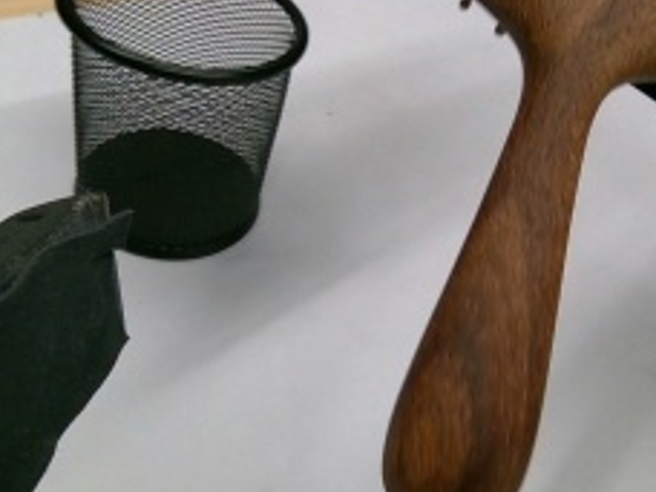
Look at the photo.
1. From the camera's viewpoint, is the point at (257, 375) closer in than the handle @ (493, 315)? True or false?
False.
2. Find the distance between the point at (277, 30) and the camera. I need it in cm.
25.5 cm.
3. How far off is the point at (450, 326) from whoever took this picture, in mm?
125 mm.
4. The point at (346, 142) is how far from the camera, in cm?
36.4 cm.
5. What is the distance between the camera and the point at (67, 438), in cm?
21.9 cm.
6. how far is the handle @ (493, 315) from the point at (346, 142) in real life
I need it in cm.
25.3 cm.
